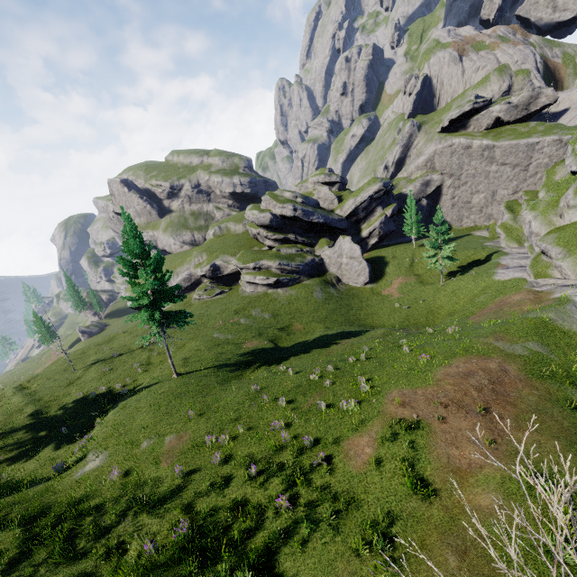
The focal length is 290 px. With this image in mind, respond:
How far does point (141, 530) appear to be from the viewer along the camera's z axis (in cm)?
1326

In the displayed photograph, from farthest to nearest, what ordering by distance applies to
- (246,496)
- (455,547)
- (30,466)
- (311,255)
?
(311,255)
(30,466)
(246,496)
(455,547)

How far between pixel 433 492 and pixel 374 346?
53.3 feet

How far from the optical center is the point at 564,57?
67062mm

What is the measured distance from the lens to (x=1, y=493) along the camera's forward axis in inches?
646

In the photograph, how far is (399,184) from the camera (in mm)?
63688

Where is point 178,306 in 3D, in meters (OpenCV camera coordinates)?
(-19.04, 3.06, 50.16)

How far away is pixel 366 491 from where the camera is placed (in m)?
12.2

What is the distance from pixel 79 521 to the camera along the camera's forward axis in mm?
14227

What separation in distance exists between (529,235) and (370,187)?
90.0 feet

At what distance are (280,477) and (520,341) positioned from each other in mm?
16790

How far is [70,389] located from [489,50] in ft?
348

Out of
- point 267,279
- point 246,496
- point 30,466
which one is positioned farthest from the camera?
point 267,279

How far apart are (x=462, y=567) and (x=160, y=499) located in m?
13.1

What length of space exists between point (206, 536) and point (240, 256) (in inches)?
1651

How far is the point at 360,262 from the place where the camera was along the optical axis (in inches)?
1939

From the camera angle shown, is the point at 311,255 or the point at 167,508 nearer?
the point at 167,508

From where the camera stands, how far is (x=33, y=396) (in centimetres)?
3052

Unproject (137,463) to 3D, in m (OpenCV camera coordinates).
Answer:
(-8.87, 10.29, 16.94)

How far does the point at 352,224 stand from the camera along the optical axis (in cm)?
5772

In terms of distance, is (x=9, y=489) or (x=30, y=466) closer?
(x=9, y=489)

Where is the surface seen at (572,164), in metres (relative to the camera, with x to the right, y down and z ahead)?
(35.63, -15.58, 36.25)
